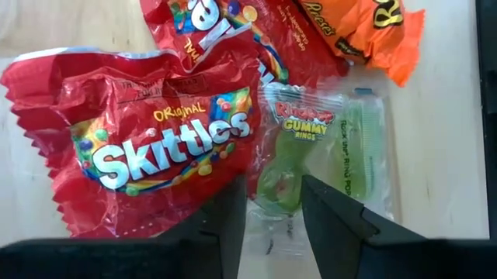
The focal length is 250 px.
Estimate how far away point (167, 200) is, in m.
0.085
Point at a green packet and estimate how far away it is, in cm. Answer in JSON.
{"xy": [345, 144], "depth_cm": 10.9}
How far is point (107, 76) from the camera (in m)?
0.077
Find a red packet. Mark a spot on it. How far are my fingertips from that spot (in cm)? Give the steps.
Where the fingertips would meet: pixel (274, 185), depth ≈ 11.0 cm
Red packet: pixel (140, 125), depth ≈ 7.7 cm
Ahead = object depth − fingertip depth = 7.7 − 11.0 = -3.3 cm
Right of the fingertips ≈ -4.4 cm
Down from the fingertips ≈ -2.4 cm
Total distance = √(ahead² + right² + down²) = √((-3.3)² + (-4.4)² + (-2.4)²) = 6.0 cm
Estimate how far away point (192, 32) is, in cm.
8.9
